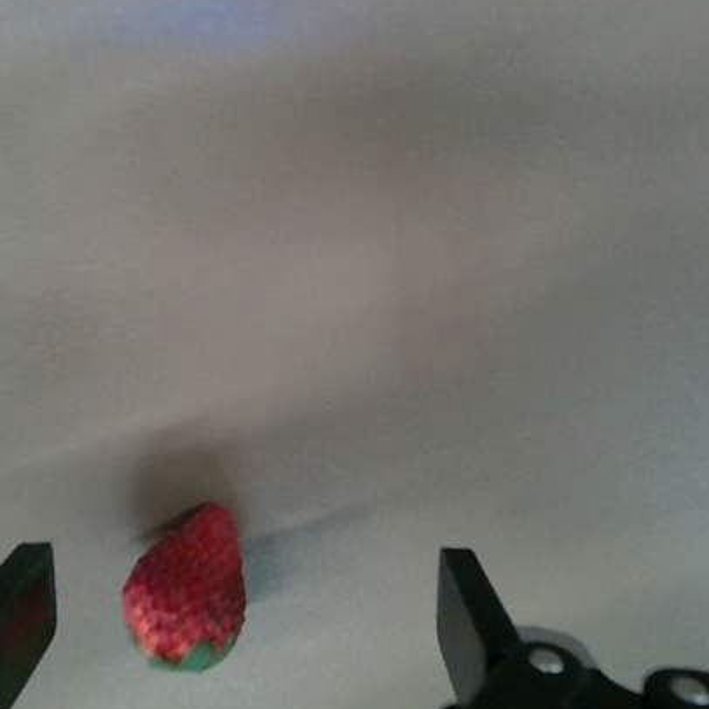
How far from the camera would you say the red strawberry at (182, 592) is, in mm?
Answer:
Looks like 166 mm.
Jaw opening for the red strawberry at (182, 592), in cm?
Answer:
3.3 cm, roughly.
